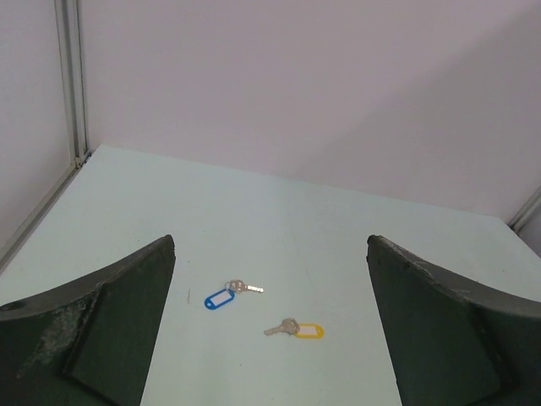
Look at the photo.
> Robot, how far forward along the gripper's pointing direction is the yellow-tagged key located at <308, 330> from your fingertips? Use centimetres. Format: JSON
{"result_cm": 8.5}
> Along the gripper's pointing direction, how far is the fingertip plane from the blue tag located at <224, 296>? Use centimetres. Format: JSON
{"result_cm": 12.7}
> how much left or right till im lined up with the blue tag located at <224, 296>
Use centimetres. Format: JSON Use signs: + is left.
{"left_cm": 7.0}
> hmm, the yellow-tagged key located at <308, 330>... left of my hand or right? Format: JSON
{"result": "right"}
